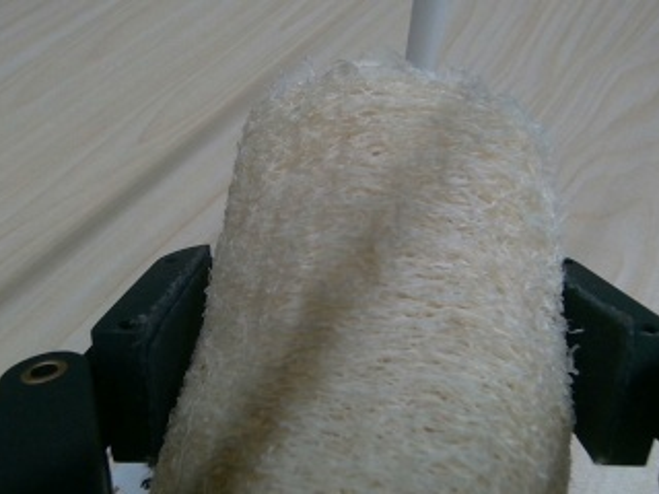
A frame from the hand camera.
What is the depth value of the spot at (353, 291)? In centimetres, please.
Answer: 6.3 centimetres.
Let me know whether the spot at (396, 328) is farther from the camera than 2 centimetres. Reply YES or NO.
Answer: YES.
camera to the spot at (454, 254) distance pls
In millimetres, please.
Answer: I'd say 64 millimetres.
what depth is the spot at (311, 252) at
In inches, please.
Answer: Depth: 2.6 inches.
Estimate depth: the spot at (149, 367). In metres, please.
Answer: Maybe 0.066 metres.
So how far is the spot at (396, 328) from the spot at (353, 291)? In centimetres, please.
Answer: 0.8 centimetres or so.
